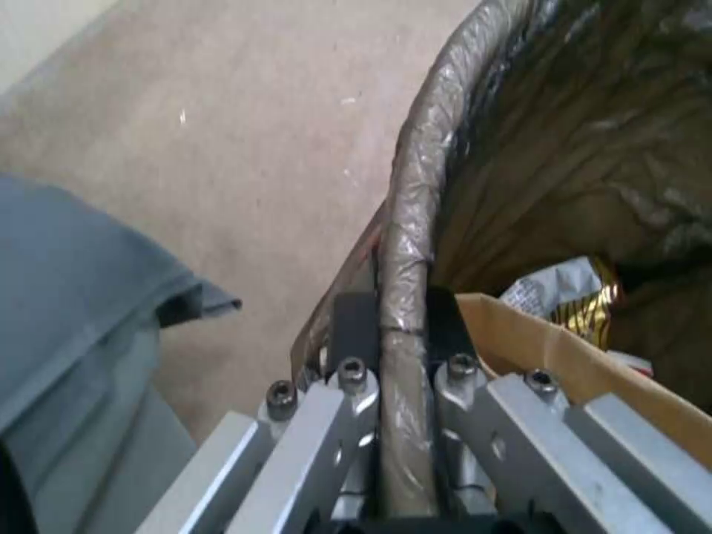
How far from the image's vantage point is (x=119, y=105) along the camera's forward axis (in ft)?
2.601

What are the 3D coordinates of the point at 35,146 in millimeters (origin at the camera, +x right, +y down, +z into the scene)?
(-638, -185, 721)

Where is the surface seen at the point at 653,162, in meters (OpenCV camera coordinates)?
(0.169, -0.045, 0.202)

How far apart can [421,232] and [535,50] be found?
0.092 meters

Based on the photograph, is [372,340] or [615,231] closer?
[372,340]

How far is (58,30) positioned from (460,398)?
1150 millimetres

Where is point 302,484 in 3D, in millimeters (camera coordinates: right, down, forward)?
(-10, 32, 71)

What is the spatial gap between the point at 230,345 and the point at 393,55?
0.690 metres

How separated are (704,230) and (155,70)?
39.22 inches

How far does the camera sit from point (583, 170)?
21.1 cm

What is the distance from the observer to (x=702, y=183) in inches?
7.68

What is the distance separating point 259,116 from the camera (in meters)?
0.791

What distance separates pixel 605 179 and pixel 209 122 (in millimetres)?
752

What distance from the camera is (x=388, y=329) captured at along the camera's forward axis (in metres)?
0.107

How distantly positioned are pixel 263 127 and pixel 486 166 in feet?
2.200

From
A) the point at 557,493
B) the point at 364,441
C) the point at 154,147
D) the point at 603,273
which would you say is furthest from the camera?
the point at 154,147

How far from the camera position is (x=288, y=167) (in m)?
0.720

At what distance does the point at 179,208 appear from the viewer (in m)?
0.657

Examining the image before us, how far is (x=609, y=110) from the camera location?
0.188m

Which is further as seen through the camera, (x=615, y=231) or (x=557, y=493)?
(x=615, y=231)

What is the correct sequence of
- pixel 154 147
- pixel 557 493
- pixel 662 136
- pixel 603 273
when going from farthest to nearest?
pixel 154 147 → pixel 603 273 → pixel 662 136 → pixel 557 493

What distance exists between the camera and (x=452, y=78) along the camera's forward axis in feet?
0.423

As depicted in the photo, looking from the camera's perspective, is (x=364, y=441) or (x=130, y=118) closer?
(x=364, y=441)
